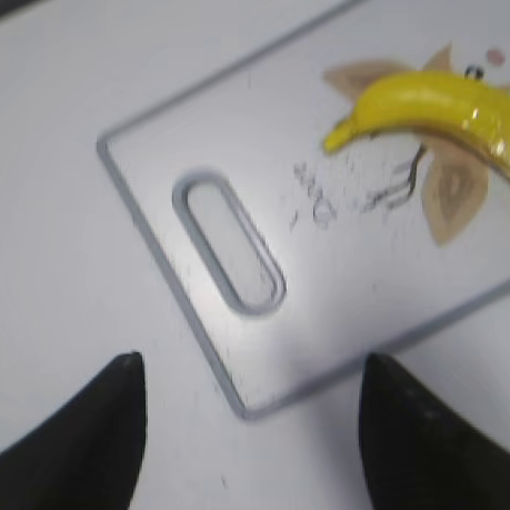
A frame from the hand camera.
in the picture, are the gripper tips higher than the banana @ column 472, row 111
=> no
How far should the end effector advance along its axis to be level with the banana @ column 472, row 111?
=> 21.5 centimeters
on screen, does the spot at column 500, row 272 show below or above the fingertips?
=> above
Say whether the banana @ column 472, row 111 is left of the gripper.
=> no
